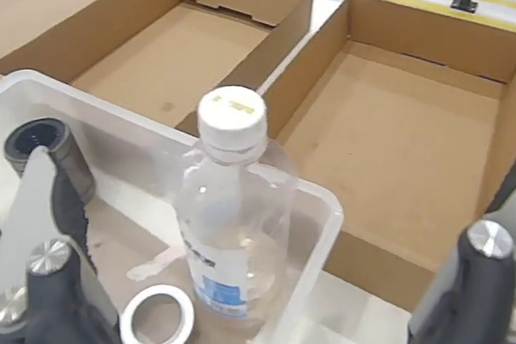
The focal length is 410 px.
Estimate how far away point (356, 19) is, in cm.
51.9
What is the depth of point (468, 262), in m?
0.079
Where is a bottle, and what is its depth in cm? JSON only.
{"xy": [237, 179], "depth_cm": 19.2}
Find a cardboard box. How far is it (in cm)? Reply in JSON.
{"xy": [406, 110], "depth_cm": 44.8}
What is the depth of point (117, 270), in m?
0.318
